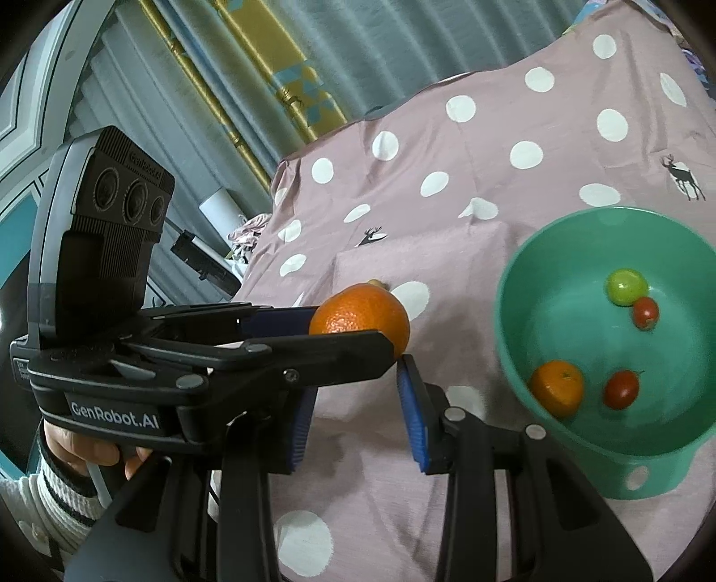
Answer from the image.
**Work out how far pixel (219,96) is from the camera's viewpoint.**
Roughly 838 millimeters from the viewpoint.

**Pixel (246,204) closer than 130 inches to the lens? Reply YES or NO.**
YES

